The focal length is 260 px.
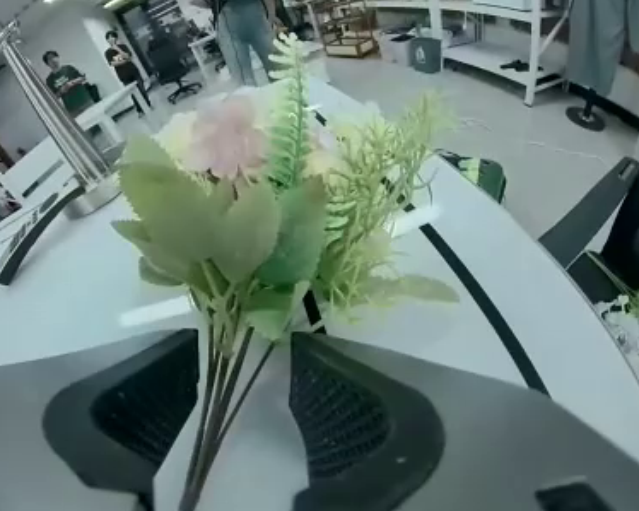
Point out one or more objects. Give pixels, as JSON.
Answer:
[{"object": "thin stems", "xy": [216, 409]}]

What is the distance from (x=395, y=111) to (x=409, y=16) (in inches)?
73.56

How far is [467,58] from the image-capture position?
171.6cm

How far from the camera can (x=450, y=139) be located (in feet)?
4.653

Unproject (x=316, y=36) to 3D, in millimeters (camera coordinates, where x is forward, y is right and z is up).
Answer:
(3698, 187, 3860)

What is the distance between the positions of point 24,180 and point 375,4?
11.542ft

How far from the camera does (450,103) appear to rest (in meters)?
1.630

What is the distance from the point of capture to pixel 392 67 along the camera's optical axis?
2.205 metres

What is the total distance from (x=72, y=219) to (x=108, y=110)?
5.319 feet

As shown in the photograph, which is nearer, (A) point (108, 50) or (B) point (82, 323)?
(B) point (82, 323)

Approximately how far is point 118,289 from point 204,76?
205.73 inches

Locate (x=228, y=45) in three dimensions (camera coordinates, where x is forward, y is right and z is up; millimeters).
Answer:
(1322, -552, 1436)

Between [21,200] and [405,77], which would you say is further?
[405,77]

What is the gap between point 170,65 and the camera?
294.2 cm

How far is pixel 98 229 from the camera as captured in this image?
206mm

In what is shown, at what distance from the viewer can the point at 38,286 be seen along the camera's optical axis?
164 millimetres

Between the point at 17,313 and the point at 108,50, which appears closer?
the point at 17,313

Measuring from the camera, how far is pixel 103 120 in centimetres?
109.7
